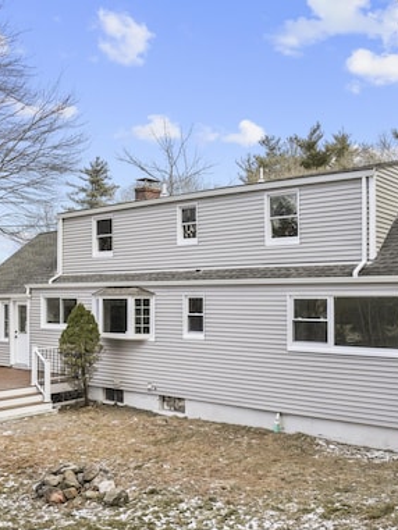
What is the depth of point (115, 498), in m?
6.559
